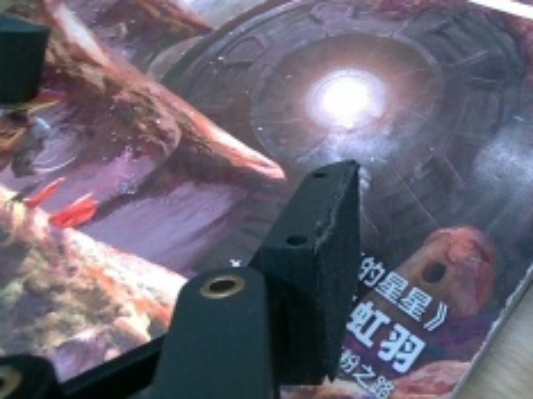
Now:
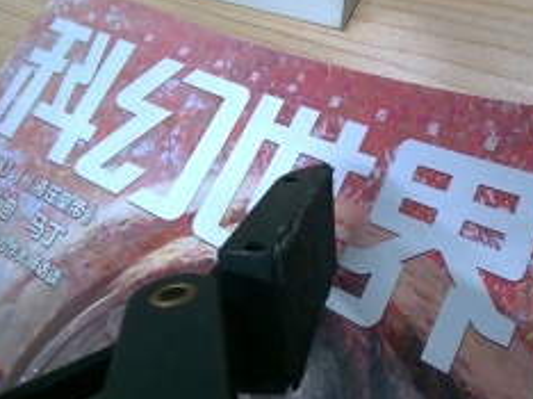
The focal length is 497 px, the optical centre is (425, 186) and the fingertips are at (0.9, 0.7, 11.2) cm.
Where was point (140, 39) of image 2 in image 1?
out of view
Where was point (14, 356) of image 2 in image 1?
[224, 21]
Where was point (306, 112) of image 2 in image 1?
out of view
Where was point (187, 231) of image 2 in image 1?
out of view
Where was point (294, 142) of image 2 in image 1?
out of view
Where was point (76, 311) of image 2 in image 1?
[283, 1]
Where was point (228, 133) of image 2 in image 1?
out of view
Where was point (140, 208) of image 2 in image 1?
out of view
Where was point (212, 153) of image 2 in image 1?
out of view
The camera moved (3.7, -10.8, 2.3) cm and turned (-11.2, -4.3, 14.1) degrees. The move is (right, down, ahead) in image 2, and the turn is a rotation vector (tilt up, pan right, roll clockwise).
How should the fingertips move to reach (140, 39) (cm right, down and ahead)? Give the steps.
In image 1: out of view, so can't triangulate
Estimated depth ≈ 14.6 cm
Right of the camera ≈ -8.5 cm
Down from the camera ≈ -4.4 cm
Offset = (right, down, depth) - fingertips = (-8.5, -4.4, 14.6) - (0.9, 0.7, 11.2) = (-9.4, -5.1, 3.4) cm
Would closing now pinch that exact spot? no
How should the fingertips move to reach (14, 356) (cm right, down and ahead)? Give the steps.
In image 1: (224, 21)
Lens distortion: small
With the camera's turn undone = (224, 21) rotated by (11.2, 4.3, -14.1) degrees = (205, -33)
Parallax in y = -33 - 356 = -389 px
Pixels from centre = -33 - 186 = -219 px
Depth = (focal length × move down - pixels from centre × move ahead) / parallax = (497 × (-10.8) - (-219) × 2.3) / (-389) = (-5367.6 - (-503.7)) / (-389) = -4863.9 / (-389) = 12.5 cm
Right of the camera = (x - centre x) × depth / focal length = (14 - 425) × 12.5 / 497 = -10.3 cm
Down from the camera = (y - centre y) × depth / focal length = (356 - 186) × 12.5 / 497 = 4.3 cm
Offset = (right, down, depth) - fingertips = (-10.3, 4.3, 12.5) - (0.9, 0.7, 11.2) = (-11.2, 3.6, 1.3) cm
Would closing now pinch that exact spot? no
